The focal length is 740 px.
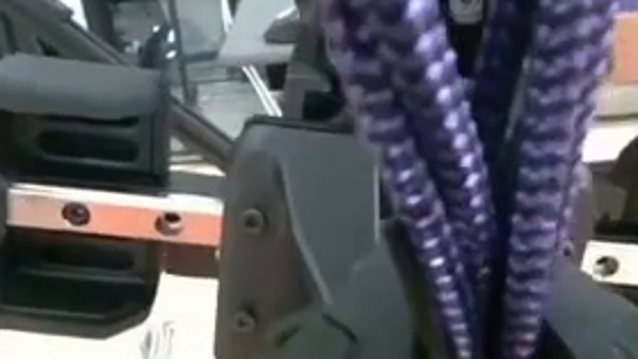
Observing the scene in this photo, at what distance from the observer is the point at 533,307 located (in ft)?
0.23

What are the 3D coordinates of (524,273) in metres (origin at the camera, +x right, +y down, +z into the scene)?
(0.020, 0.009, 0.071)

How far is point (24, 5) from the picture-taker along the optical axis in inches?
20.81

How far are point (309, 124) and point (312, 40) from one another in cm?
1.8

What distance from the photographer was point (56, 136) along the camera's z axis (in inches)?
6.41

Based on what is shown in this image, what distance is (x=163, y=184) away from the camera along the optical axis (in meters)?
0.16

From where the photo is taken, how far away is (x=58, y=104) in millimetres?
154

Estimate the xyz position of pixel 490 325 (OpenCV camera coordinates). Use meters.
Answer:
(0.017, 0.015, 0.074)

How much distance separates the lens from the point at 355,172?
0.14 meters

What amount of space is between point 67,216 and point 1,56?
0.43 meters

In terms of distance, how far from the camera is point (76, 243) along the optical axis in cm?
17.0

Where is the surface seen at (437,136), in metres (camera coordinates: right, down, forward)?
(0.011, -0.004, 0.066)

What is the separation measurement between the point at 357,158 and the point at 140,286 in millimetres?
60

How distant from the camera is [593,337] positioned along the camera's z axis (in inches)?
2.66

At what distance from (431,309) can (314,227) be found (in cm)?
6.8

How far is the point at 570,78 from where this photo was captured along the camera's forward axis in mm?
63
